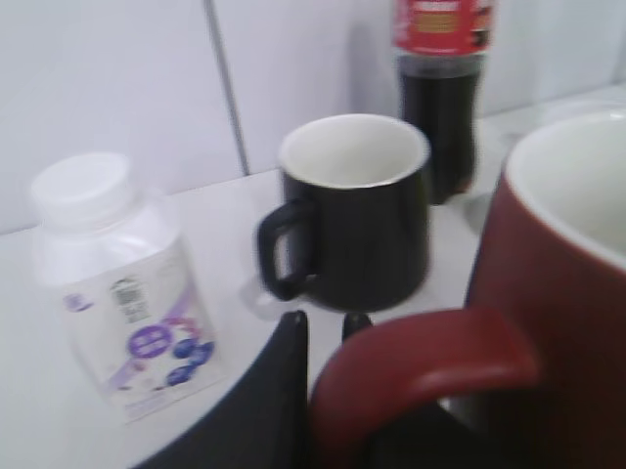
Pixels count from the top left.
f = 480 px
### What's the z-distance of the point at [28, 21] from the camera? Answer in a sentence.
The distance from the camera to the point at [28, 21] is 30.5 centimeters.

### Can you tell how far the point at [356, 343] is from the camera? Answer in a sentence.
In camera coordinates, the point at [356, 343] has a depth of 7.5 centimeters.

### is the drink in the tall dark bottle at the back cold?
Can't tell its temperature from a photo.

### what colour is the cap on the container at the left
White

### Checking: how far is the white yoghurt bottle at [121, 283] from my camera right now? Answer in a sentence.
The camera sees the white yoghurt bottle at [121, 283] at a depth of 19.2 centimeters.

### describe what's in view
A blurry close-up of a light surface with a red mug close to the camera on the right, a black mug behind it, a small bottle with a fruit-print label on the left, and a dark bottle with a red label at the back.

